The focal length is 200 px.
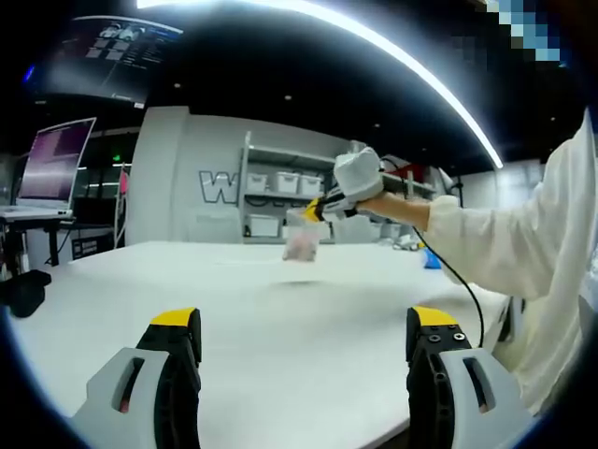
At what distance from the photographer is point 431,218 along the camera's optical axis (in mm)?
286

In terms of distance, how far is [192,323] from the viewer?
0.088 metres

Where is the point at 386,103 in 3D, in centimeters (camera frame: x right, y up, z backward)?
(130.5, 190.7, -244.4)

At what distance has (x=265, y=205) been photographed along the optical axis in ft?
9.673

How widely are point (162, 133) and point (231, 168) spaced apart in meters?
1.255

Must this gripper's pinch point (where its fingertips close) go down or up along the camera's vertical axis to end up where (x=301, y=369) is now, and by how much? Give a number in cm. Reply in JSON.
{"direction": "down", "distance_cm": 7.6}

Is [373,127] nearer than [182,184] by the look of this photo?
No

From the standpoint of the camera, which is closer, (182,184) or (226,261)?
(226,261)

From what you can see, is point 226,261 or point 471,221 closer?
point 471,221

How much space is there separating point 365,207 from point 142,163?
9.728ft

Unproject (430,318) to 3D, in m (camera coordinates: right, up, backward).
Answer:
(0.070, -0.051, -0.084)

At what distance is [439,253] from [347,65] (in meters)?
2.548

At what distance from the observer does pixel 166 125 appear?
6.903ft

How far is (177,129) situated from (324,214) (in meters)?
2.936

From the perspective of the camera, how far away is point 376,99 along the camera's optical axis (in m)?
2.401

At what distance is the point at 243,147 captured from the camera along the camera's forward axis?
2.823 metres

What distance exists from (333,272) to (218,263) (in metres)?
0.358

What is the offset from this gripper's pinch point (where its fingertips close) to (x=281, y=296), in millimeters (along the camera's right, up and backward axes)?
(-34, -75, -211)

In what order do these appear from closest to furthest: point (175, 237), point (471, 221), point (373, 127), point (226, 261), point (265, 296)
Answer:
point (471, 221) < point (265, 296) < point (226, 261) < point (175, 237) < point (373, 127)

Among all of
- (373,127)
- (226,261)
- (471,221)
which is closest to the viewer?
(471,221)

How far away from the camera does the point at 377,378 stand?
12.2cm

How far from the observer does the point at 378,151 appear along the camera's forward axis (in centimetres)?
398.3

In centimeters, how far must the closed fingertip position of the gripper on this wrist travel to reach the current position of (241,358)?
9.5

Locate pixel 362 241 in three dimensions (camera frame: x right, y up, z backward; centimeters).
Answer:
(53.6, -14.1, -172.4)

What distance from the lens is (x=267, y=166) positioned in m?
2.902

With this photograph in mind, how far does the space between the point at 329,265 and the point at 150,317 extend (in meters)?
0.570

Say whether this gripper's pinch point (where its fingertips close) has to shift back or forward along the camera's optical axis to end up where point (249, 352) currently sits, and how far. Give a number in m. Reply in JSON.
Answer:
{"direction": "forward", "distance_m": 0.037}
